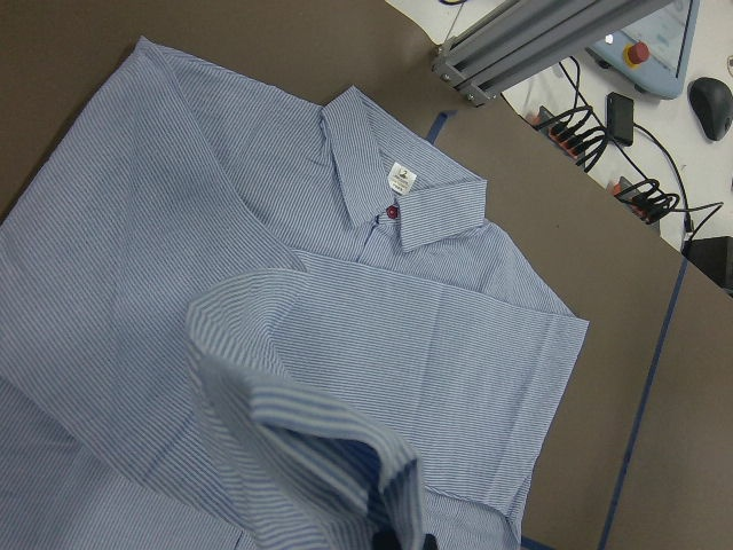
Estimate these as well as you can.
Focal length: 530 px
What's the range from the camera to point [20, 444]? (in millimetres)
354 millimetres
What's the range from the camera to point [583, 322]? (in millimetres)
593 millimetres
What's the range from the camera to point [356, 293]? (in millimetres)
472 millimetres
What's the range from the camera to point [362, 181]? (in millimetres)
479 millimetres
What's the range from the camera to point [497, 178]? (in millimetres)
558 millimetres
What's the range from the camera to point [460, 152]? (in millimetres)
538 millimetres
